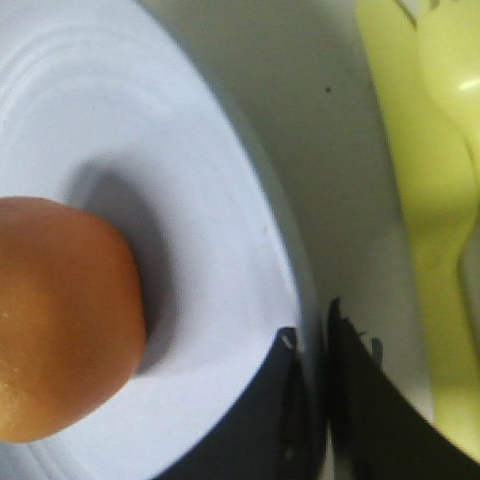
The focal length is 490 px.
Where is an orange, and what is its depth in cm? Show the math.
Pixel: (68, 329)
Edge pixels: (67, 207), (67, 425)
Size in the image = 425 - 207 = 218 px
Physical size ≈ 6.3 cm
Distance from the camera = focal length × physical size / size in the image = 490 × 6.3 / 218 = 14.2 cm
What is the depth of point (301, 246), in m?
0.158
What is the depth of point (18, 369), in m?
0.126
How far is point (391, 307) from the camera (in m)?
0.145
